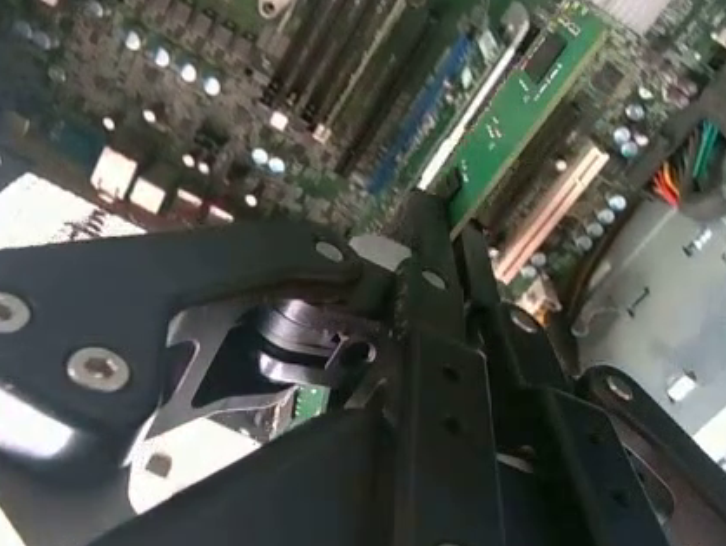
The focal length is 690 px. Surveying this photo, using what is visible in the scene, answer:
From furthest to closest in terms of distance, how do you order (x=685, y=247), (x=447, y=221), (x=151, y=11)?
(x=151, y=11) > (x=685, y=247) > (x=447, y=221)

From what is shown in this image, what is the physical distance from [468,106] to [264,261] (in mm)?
181

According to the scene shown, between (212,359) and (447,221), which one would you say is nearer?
(212,359)

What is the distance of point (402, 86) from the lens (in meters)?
0.332

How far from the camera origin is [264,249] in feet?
0.360

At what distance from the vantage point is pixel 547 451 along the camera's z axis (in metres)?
0.095

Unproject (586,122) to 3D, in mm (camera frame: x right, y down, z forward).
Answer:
(110, -74, 335)

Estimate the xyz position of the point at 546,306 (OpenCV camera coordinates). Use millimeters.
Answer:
(97, 18, 360)

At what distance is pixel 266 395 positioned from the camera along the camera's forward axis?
0.368 ft

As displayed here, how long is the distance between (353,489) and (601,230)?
0.306 meters

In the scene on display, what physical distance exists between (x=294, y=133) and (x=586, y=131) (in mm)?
146

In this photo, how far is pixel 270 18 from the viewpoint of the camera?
1.059 ft

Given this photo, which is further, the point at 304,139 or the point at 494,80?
the point at 304,139

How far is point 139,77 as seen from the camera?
1.123 ft

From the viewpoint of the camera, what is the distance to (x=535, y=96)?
0.500 ft

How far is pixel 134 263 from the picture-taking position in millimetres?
93

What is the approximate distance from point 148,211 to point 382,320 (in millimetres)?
255

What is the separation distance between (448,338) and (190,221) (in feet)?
0.904

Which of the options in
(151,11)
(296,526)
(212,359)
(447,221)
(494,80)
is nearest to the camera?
(296,526)

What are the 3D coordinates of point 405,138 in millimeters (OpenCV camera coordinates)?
(21, -66, 336)

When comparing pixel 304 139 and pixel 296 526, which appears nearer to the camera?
pixel 296 526

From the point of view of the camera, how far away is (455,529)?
69 millimetres

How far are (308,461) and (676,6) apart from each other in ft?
1.002
